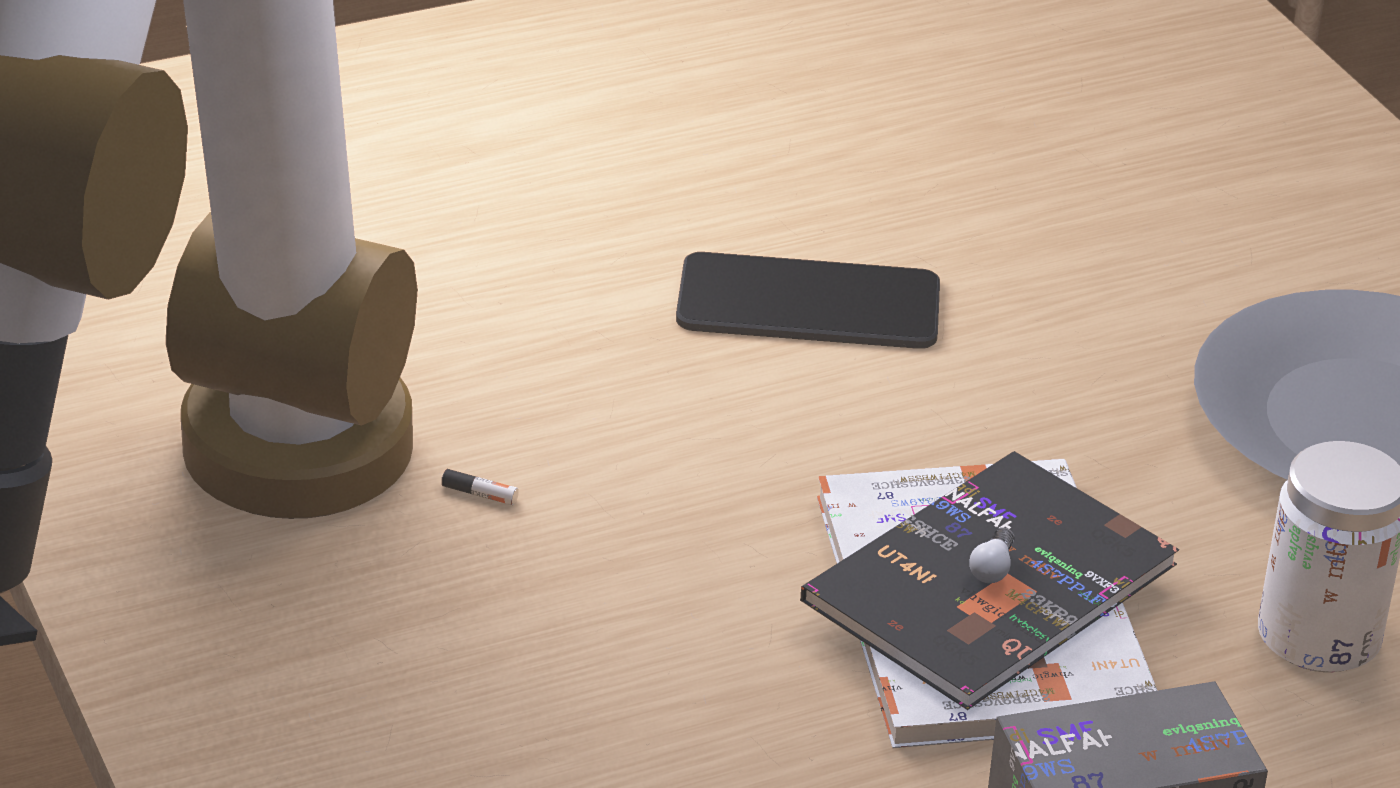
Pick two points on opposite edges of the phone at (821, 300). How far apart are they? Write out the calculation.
Physical size ≈ 16.0 cm
Edges: (679, 289), (938, 310)
Apparent size = √((938 − 679)² + (310 − 289)²) = 260 px
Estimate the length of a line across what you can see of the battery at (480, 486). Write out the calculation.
Physical size ≈ 4.6 cm
Edges: (442, 476), (517, 497)
Apparent size = √((517 − 442)² + (497 − 476)²) = 78 px
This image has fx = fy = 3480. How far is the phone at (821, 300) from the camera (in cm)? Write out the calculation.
Depth = focal length × physical size / apparent size = 3480 × 16.0 / 260 = 214.2 cm
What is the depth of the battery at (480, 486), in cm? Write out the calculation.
Depth = focal length × physical size / apparent size = 3480 × 4.6 / 78 = 205.2 cm
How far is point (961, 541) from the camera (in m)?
1.93
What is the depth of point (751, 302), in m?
2.14
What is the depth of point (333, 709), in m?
1.84
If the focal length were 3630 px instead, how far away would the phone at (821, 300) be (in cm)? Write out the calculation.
Depth = focal length × physical size / apparent size = 3630 × 16.0 / 260 = 223.4 cm
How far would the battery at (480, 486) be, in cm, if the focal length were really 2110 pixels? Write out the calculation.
Depth = focal length × physical size / apparent size = 2110 × 4.6 / 78 = 124.4 cm
